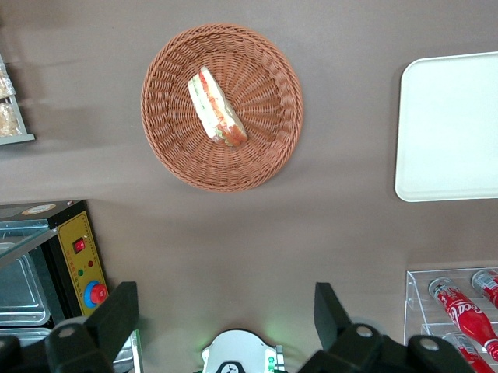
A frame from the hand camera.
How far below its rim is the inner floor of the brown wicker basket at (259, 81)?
About 5 cm
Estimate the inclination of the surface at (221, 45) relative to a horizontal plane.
About 60°
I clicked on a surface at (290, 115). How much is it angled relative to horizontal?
About 56°
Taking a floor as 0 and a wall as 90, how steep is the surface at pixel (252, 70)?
About 1°
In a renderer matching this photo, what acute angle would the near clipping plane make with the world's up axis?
About 73°
